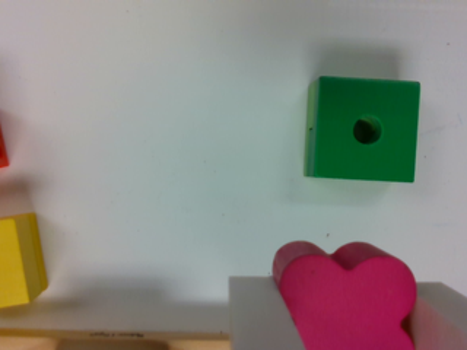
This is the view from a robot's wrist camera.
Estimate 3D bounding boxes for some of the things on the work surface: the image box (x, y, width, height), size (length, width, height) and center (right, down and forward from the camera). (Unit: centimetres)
- green cube block: [305, 76, 115, 106], [6.2, 5.9, 2.9], [7.7, -2.7, 27.9] cm

